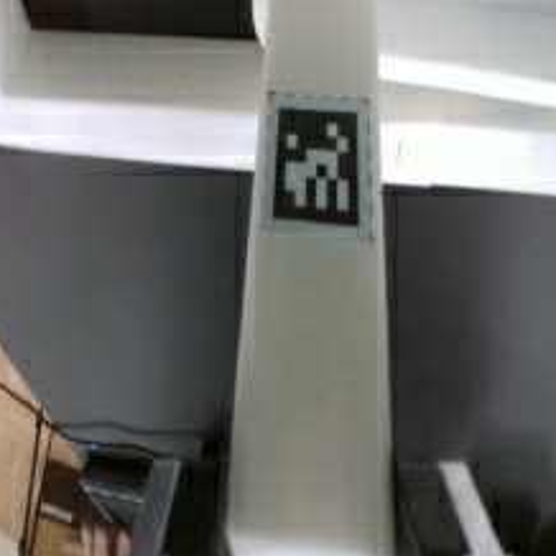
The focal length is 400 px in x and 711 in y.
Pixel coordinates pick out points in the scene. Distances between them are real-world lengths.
Distance (point <200, 256>, point <332, 256>)	20.5cm
distance to point <103, 322> minus distance to point <266, 228>	25.3cm
estimated depth of point <544, 161>	17.1cm
farthest of point <325, 350> and point <391, 77>	point <391, 77>
